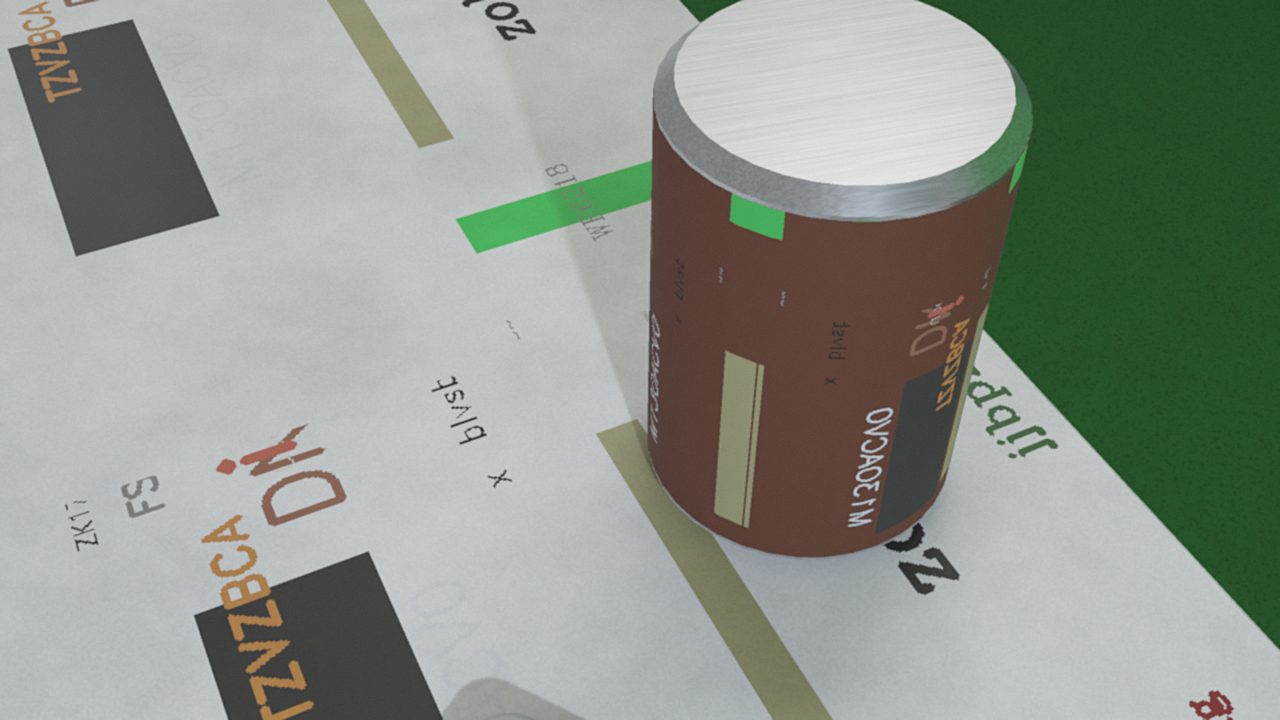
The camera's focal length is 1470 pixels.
The distance from the camera to the spot at x=495, y=417 is 37.0 cm.
From the camera's viewpoint, the closer of the can seen at x=822, y=263 and the spot at x=445, y=240 is the can seen at x=822, y=263.
The camera is separated from the spot at x=1026, y=194 by 185.1 cm.
